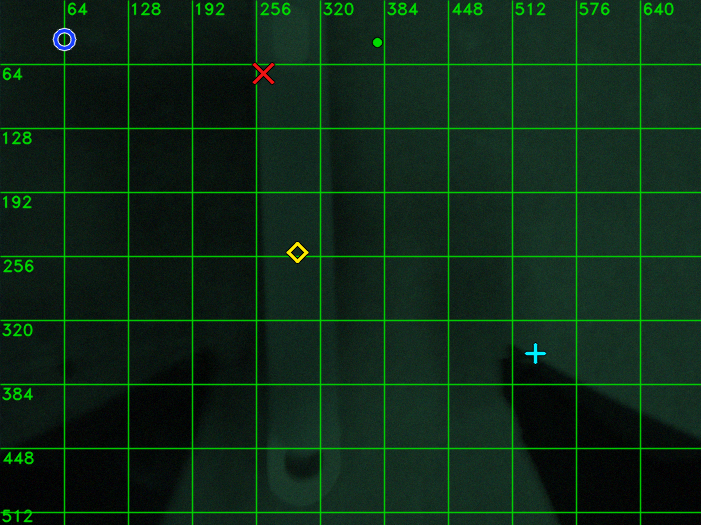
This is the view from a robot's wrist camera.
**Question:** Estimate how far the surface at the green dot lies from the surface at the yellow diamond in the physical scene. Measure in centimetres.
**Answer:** Around 7.6 cm.

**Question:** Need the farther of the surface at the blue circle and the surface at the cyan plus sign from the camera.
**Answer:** The surface at the cyan plus sign is more distant.

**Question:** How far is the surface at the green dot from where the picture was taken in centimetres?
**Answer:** That's 16.1 cm.

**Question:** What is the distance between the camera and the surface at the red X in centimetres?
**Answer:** It's roughly 13.5 cm from the lens.

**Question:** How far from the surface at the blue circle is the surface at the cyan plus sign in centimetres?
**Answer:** That's roughly 16.8 cm.

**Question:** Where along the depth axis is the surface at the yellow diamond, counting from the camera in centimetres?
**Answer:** 13.6 cm or so.

